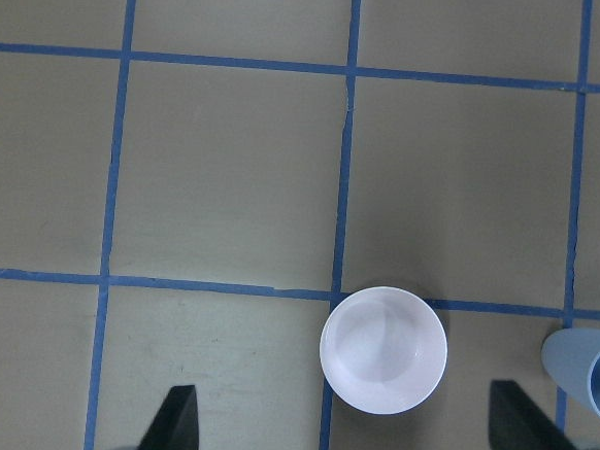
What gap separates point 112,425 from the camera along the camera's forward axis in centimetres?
49.0

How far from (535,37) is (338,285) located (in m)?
0.333

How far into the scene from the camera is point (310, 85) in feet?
1.640

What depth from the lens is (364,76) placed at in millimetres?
500

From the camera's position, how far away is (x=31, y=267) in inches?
19.52

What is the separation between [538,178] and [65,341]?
51.6 cm

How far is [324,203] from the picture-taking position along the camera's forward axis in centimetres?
49.6

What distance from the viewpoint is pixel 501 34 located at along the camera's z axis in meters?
0.499

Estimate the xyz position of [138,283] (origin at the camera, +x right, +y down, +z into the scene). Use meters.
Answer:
(-0.166, 0.061, 0.494)

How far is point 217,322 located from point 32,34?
0.361m

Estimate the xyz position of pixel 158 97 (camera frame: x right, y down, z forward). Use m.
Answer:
(-0.148, -0.134, 0.501)

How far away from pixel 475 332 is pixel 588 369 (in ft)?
0.379

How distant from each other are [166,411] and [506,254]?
1.448 ft

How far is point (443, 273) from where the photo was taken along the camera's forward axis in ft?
1.614

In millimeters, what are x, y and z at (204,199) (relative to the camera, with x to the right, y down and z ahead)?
(-99, -27, 497)

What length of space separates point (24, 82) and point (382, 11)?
385mm

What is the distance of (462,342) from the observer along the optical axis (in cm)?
49.0

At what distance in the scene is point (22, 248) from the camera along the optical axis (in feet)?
1.629
